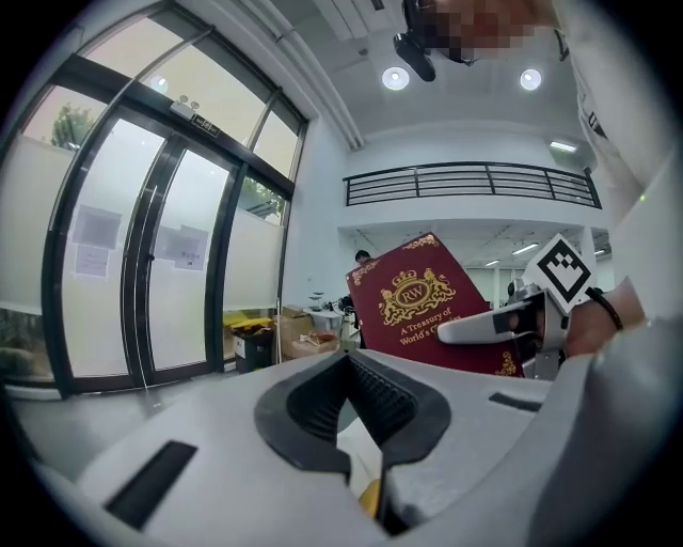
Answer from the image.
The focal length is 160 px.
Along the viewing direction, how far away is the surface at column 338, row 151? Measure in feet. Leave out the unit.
11.0
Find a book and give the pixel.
column 410, row 305
